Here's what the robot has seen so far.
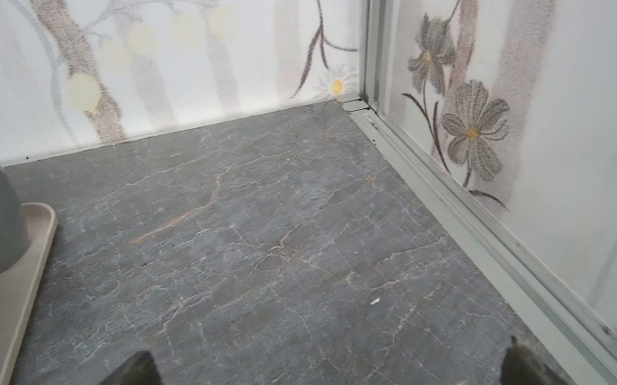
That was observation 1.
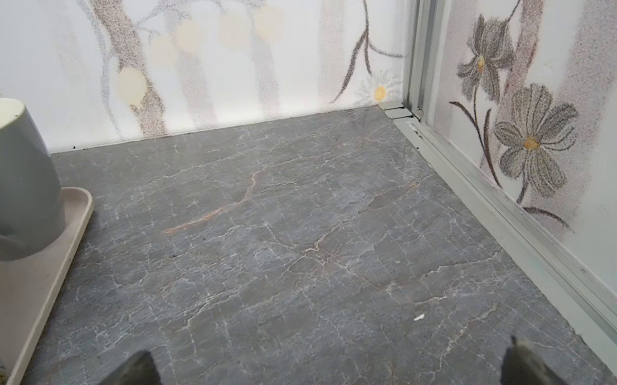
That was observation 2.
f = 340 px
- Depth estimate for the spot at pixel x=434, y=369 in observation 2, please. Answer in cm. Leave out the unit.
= 20.8
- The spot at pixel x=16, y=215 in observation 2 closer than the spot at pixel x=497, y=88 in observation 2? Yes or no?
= Yes
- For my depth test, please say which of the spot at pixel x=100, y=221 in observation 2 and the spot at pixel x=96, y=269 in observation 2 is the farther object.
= spot at pixel x=100, y=221 in observation 2
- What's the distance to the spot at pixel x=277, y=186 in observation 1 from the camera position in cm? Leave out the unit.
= 37.1
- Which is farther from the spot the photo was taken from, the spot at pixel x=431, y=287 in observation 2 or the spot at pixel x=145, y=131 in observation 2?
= spot at pixel x=145, y=131 in observation 2
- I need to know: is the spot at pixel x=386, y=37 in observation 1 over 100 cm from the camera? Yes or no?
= No
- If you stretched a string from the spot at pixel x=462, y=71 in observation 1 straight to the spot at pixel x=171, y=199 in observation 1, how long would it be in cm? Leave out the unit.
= 33.7
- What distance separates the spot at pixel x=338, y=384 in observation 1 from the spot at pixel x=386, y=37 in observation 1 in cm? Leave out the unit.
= 42.9
